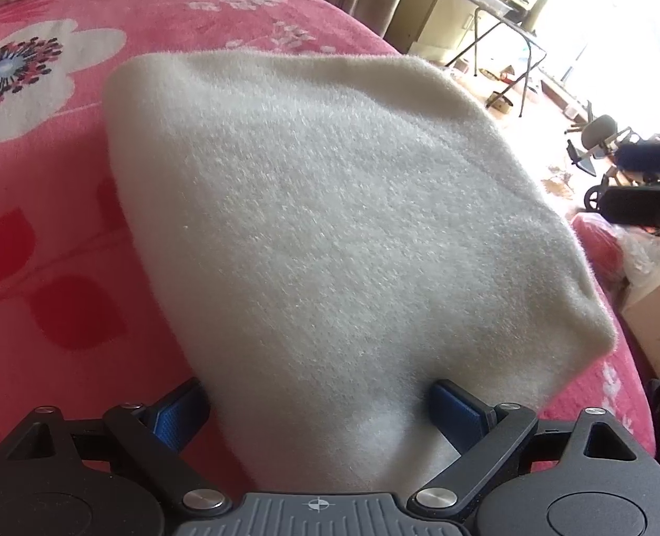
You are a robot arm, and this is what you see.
- Let me know whether pixel (413, 161) is farther from the camera than 30 cm.
- no
- Relative to the camera, is pixel (584, 497) nearer than pixel (346, 307)?
- yes
- Pixel (341, 324) closer than 8 cm to the lens?
- no
- From where this photo was taken, how far away is pixel (272, 380)? Roughly is fine.
- ~12 cm
- How far does pixel (341, 324) sit from pixel (415, 319)? Roughly is fine.
- ~3 cm
- I'm trying to tell which is farther from the camera, pixel (430, 223) or pixel (415, 319).
- pixel (430, 223)
- Q: distance between pixel (346, 307) and pixel (584, 497)? Roughly is fine.
- ~10 cm
